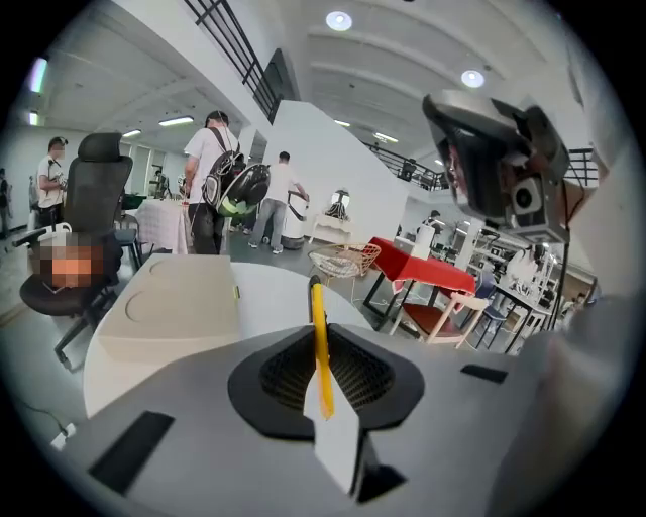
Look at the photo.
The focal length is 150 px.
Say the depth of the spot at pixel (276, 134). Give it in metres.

3.11

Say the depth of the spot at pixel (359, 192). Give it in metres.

3.56

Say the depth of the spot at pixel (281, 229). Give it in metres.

2.25

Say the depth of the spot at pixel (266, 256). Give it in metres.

2.05

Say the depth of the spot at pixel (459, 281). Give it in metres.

0.85

